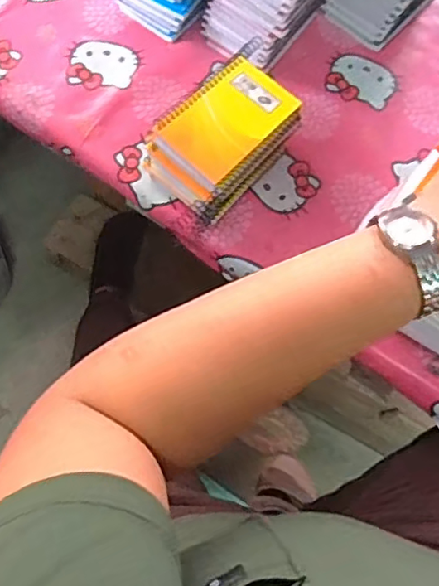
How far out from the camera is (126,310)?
3.475ft

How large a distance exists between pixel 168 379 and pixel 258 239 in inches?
13.30

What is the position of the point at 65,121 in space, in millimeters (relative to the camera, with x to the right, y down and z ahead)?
(-174, -193, 616)

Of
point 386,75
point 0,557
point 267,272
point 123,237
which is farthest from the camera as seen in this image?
point 123,237

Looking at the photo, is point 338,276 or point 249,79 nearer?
point 338,276

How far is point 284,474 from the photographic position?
107.4cm

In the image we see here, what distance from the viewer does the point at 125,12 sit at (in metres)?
0.664

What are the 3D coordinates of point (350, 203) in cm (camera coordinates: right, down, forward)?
(14.0, -9.9, 64.5)

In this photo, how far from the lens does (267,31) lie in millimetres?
619

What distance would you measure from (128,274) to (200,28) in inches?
23.85

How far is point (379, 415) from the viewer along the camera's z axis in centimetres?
118.8

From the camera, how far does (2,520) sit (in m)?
0.229

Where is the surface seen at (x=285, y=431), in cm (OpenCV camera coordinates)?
(12.2, 26.8, 117.9)

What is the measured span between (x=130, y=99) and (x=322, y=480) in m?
0.991

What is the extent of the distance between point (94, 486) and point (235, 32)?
1.829 feet

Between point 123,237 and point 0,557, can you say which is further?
point 123,237

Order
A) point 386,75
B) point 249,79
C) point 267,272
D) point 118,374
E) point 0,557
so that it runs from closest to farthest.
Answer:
1. point 0,557
2. point 118,374
3. point 267,272
4. point 249,79
5. point 386,75

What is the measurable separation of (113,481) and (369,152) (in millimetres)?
535

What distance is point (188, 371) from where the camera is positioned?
0.302m

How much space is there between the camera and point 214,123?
54.5cm

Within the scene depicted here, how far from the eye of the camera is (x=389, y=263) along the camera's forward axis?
316 mm

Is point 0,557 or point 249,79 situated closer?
point 0,557

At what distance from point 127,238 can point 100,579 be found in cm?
99.5
